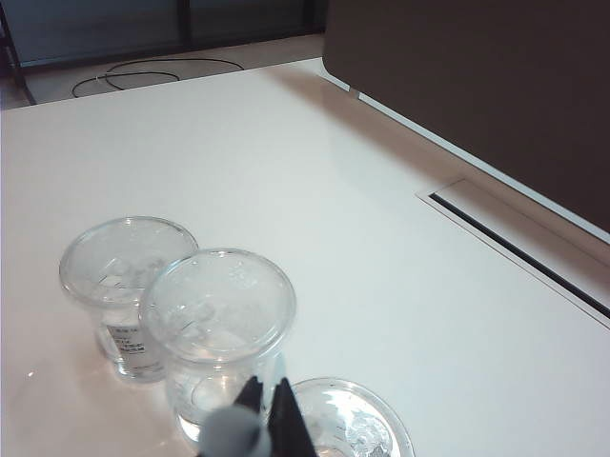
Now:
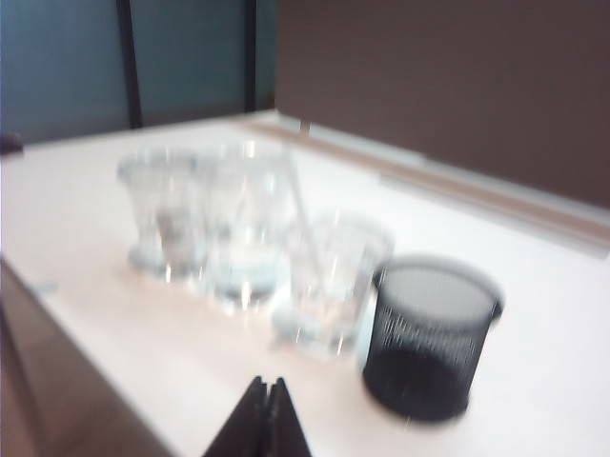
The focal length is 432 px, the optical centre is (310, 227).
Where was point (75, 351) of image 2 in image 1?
out of view
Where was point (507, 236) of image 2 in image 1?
[580, 331]
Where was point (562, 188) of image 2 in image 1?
out of view
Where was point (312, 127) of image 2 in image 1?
[361, 94]
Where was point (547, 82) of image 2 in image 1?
out of view
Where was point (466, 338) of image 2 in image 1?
out of view
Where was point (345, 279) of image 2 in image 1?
out of view
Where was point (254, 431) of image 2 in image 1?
on the gripper
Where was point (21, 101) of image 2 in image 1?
out of view
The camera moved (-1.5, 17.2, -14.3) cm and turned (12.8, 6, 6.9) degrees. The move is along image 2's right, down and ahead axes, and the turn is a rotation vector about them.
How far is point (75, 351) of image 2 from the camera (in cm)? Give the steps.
In image 1: out of view, so can't triangulate
Depth ≈ 37.2 cm
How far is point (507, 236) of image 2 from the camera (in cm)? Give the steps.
In image 1: (580, 331)
Lens distortion: small
Without the rotation = (580, 331) rotated by (-12.8, -6, -6.9) degrees = (553, 398)
Disparity in y = 398 - 236 = 162 px
Pixels from centre = 398 - 227 = 171 px
Depth = (focal length * move down - pixels from centre * move ahead) / disparity = (432 * 17.2 - 171 * (-14.3)) / 162 = (7430.4 - (-2445.3)) / 162 = 9875.7 / 162 = 61.0 cm
